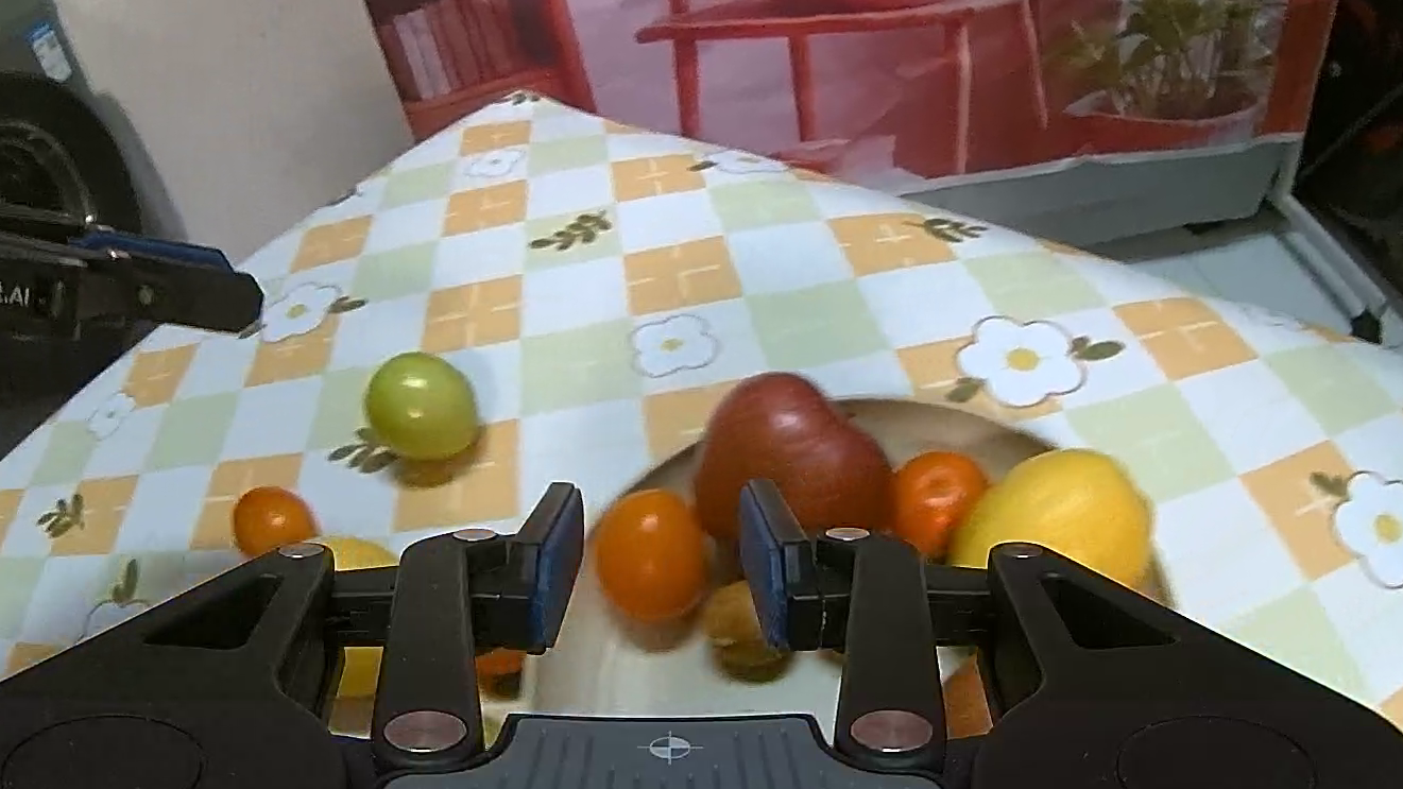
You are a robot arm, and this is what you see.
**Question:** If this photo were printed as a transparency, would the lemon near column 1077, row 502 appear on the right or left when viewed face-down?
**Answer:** left

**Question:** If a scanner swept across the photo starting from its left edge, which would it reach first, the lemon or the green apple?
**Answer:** the green apple

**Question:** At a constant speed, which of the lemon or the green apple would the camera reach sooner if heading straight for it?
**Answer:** the lemon

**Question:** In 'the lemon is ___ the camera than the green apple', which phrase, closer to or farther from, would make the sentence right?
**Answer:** closer to

